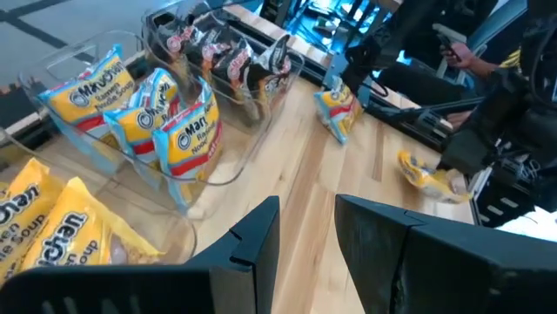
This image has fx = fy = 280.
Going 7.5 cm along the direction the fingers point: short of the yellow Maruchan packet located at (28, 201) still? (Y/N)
Y
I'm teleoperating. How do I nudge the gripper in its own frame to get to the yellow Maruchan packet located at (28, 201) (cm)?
Left: 22.3 cm / down: 5.8 cm / forward: 11.1 cm
